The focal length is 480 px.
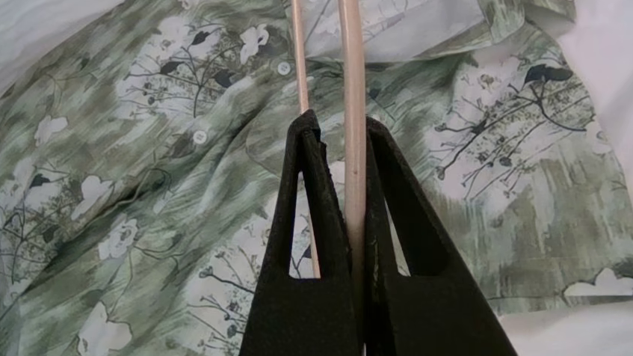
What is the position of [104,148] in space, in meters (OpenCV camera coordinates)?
(-0.213, -0.030, 0.474)

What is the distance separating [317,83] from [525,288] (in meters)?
0.230

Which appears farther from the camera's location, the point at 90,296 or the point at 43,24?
the point at 43,24

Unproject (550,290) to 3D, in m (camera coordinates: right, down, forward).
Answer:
(0.144, 0.069, 0.306)

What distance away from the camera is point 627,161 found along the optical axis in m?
0.336

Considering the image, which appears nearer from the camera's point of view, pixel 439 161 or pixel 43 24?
pixel 439 161

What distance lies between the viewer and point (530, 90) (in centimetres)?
35.9

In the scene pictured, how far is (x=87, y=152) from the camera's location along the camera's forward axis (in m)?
0.478

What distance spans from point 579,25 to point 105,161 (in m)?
0.443

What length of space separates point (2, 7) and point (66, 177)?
368 millimetres

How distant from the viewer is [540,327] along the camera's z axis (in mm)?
310

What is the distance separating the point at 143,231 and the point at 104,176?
0.082 m

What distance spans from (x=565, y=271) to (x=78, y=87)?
0.501 meters

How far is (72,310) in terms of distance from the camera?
404 mm

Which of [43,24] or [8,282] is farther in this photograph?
[43,24]

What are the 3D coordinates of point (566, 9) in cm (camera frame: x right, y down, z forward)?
(20.2, -13.7, 38.6)

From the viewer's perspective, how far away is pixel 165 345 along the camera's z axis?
1.155 ft

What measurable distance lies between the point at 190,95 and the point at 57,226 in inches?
6.90

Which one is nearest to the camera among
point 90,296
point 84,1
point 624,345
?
point 624,345

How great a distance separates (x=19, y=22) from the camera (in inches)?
24.69

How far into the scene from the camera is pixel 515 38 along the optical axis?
38.0 cm

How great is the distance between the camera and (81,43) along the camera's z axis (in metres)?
0.557

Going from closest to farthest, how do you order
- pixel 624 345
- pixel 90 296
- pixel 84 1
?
pixel 624 345
pixel 90 296
pixel 84 1
